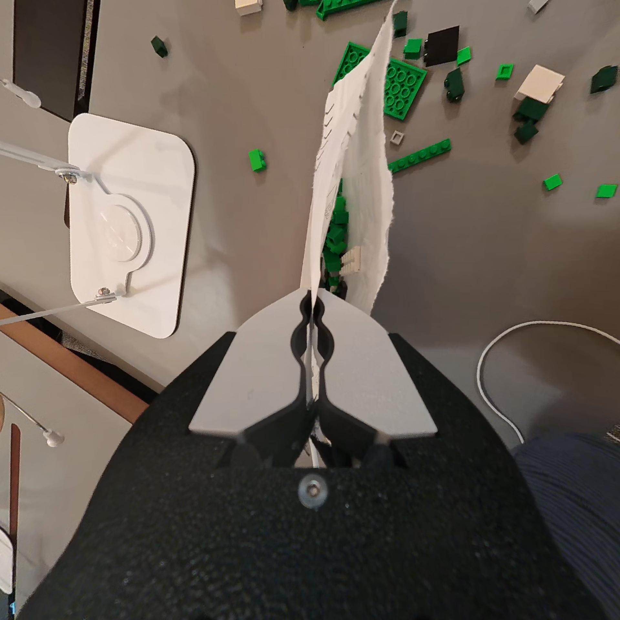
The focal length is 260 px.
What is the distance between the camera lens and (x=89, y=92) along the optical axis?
0.281 m

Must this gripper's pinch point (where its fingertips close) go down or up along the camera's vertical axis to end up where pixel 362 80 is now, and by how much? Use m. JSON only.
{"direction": "up", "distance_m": 0.082}

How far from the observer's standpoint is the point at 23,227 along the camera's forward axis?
1.154 ft

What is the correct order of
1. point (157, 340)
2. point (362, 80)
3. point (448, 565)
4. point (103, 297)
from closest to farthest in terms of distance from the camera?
point (448, 565)
point (362, 80)
point (103, 297)
point (157, 340)

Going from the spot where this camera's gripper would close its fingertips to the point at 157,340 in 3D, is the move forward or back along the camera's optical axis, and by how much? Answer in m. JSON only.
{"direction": "forward", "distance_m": 0.188}

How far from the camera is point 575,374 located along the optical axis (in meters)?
0.210

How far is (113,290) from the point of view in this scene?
1.062 ft

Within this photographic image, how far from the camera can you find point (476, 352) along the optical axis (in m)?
0.228

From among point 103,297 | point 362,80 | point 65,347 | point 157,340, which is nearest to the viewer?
point 362,80

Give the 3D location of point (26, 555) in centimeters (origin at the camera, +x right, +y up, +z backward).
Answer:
(-53.9, -46.8, -49.5)

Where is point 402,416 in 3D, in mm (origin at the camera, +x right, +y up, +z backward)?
(24, -28, -68)

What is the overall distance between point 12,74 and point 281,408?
0.503 m

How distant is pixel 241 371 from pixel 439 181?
8.46 inches

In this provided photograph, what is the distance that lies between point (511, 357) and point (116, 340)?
454 millimetres

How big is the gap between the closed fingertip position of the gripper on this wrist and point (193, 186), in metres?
0.208

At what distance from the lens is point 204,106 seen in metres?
0.246

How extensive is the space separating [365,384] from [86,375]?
1.336ft

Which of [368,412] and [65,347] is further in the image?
[65,347]

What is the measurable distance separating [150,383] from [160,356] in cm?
4.9

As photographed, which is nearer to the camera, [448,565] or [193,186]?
[448,565]

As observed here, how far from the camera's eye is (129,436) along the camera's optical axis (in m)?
0.062

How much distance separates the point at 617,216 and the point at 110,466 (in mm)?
303

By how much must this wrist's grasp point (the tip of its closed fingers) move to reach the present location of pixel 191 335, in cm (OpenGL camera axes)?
(-14.3, -4.0, -17.0)

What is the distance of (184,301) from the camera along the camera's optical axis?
30.6cm

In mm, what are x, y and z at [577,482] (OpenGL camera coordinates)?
(168, -108, -163)

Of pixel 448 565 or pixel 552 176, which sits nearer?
pixel 448 565

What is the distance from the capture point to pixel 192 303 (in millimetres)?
303
